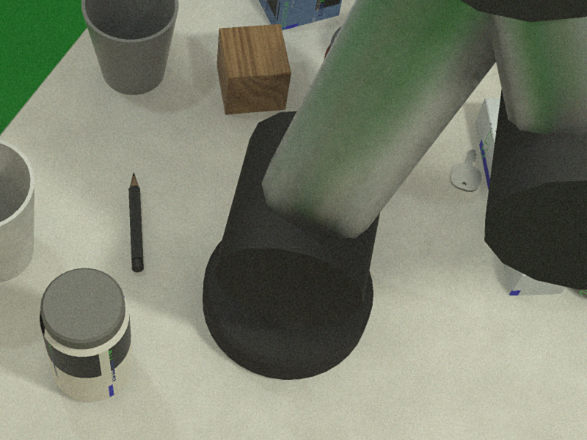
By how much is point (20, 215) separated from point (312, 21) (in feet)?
1.265

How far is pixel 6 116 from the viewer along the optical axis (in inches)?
66.05

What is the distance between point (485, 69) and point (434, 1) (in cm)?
6.7

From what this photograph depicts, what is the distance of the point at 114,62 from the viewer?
0.928 m

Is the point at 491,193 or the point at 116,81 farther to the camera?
the point at 116,81

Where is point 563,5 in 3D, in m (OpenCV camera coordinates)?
(0.116, -0.092, 0.457)

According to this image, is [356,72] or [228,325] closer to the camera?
[356,72]

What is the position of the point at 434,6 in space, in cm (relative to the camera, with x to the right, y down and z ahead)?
(6.7, -10.1, 50.1)

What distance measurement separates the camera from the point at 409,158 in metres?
0.620

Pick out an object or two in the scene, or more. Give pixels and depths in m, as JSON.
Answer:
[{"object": "pencil", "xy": [136, 226], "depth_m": 0.899}, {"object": "cube", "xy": [253, 69], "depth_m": 0.935}]

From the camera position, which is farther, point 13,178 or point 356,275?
point 13,178

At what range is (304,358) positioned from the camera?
2.711 ft

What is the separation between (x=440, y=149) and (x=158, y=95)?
0.265m

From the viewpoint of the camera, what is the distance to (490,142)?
0.954 metres

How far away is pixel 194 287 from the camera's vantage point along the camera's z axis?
2.907ft

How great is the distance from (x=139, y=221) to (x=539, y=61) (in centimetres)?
48.7

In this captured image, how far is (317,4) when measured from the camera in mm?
1019

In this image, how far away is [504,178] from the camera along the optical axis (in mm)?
530
